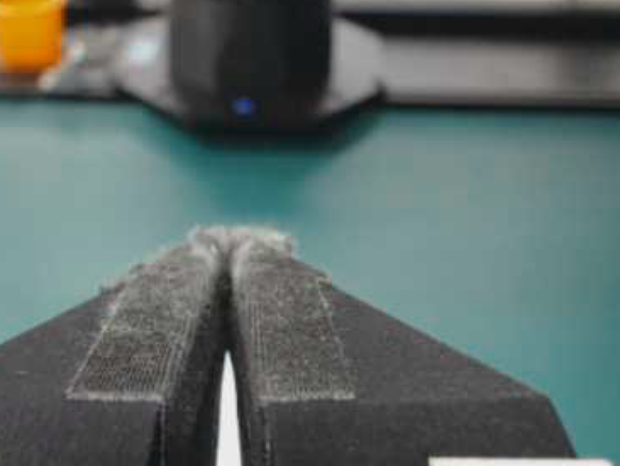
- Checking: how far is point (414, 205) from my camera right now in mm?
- Approx. 728 mm
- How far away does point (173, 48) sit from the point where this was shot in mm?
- Approx. 809 mm
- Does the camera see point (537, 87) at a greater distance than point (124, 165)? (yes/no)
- Yes
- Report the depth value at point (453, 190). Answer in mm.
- Approx. 749 mm
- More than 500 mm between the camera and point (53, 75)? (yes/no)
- Yes
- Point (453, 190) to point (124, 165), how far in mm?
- Approx. 225 mm
